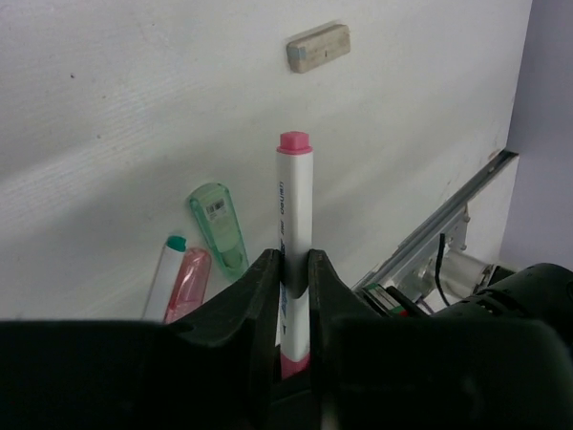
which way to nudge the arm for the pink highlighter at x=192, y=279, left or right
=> Pretty sure it's left.
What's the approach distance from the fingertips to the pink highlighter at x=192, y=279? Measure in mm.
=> Approx. 50mm.
